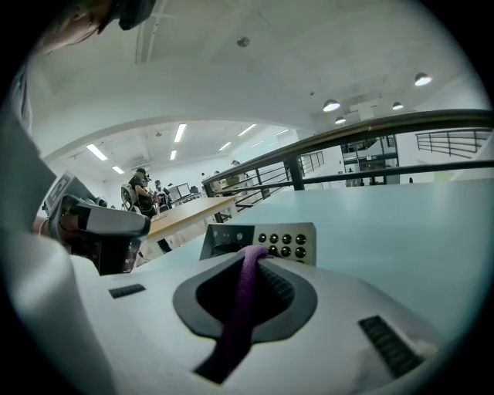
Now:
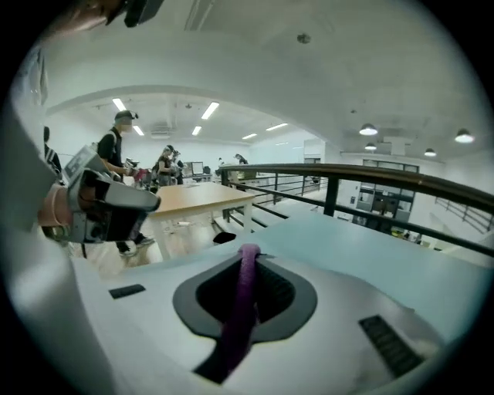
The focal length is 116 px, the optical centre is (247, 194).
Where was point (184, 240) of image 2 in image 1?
hidden
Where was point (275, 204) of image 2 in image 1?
[265, 199]
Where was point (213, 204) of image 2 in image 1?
[200, 213]
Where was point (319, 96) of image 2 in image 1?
[276, 90]
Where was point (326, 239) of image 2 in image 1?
[288, 208]
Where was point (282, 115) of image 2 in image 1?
[246, 117]
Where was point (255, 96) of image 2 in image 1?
[215, 108]
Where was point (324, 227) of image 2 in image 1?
[289, 200]
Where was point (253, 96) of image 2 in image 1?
[214, 108]
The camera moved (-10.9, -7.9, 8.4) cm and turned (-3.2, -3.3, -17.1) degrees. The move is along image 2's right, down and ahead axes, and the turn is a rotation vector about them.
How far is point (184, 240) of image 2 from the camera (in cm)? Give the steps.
Match in image 1: hidden, so can't triangulate
Depth by eye ≈ 155.6 cm
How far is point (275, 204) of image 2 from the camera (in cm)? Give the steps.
Match in image 1: (265, 199)
Lens distortion: small
Corrected for the turn = (265, 199) rotated by (3.2, 3.3, 17.1) degrees = (270, 199)
Disparity in x = 270 - 275 = -5 px, too small to triangulate
Depth by eye ≈ 277.7 cm
